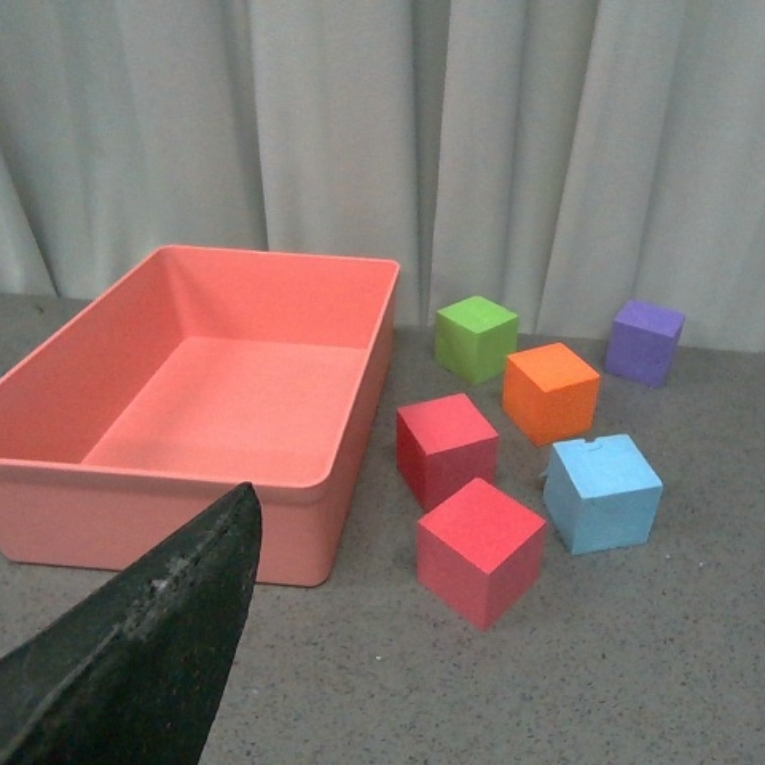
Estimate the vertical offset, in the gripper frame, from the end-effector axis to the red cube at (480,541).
It's 8.2 inches down in the gripper's frame.
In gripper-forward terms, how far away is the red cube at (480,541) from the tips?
8.4 inches or so.
